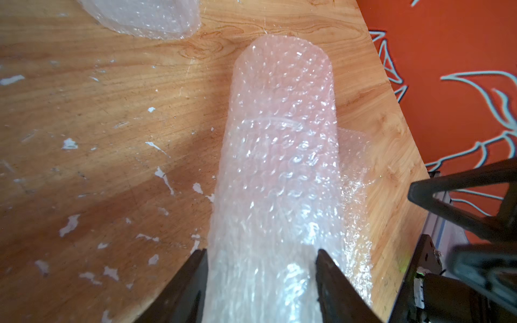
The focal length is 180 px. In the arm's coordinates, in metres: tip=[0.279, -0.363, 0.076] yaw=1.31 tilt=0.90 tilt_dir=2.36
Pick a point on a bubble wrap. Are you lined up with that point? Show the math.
Bubble wrap: pixel (160, 19)
Spot straight below the gripper: (222, 243)
Error right in the picture ≈ -0.066 m
Error up in the picture ≈ 0.170 m
Picture right, in the arm's axes = (cos(yaw), sin(yaw)) = (cos(1.31), sin(1.31)) = (0.258, 0.966)
Picture up, in the arm's axes = (-sin(yaw), cos(yaw)) = (-0.966, 0.258)
Move = error right × picture right + error up × picture up = -0.066 × (0.258, 0.966) + 0.170 × (-0.966, 0.258) = (-0.181, -0.020) m
Target = tip + move = (0.279, -0.363) + (-0.181, -0.020) = (0.098, -0.383) m
Length of the move = √((-0.181)² + (-0.020)²) = 0.182 m
Lined up (within 0.02 m)? 0.182 ≥ 0.02, so no
